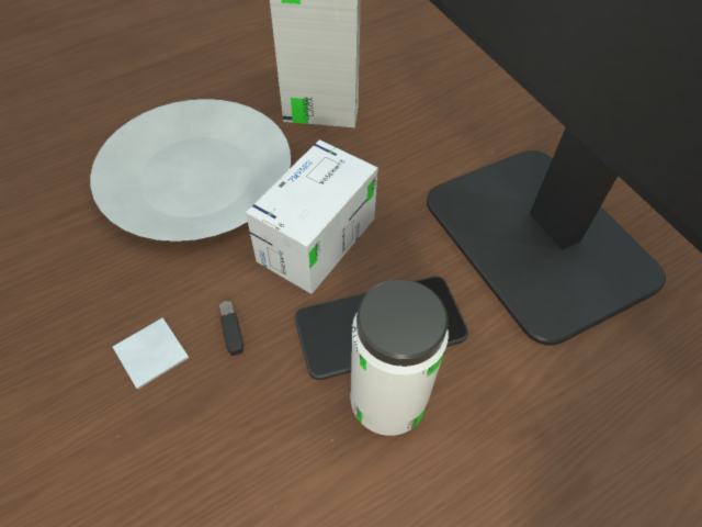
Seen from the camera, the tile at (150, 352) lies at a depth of 517 mm.
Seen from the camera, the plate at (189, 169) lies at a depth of 651 mm.
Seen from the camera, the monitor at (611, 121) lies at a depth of 447 mm.
